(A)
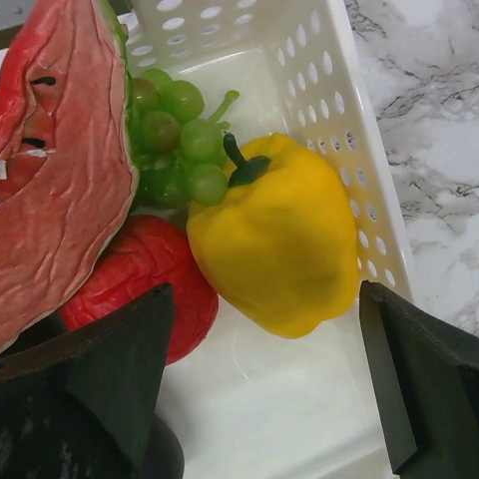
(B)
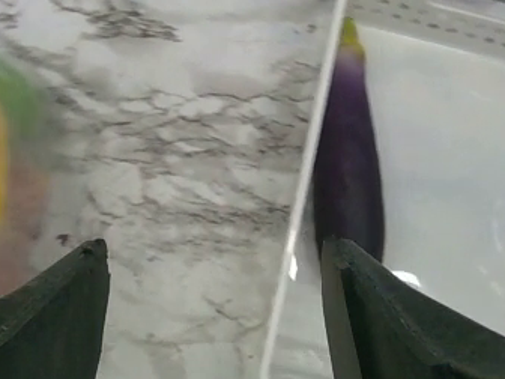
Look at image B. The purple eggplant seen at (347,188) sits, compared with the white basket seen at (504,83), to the left in the photo.
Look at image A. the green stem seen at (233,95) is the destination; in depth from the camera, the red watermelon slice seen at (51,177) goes farther
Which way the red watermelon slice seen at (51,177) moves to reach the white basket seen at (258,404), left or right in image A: right.
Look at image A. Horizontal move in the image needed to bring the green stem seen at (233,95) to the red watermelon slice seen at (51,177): left.
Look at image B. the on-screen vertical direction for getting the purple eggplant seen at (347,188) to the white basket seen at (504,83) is up
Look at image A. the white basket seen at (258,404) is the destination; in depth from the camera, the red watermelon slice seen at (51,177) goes farther
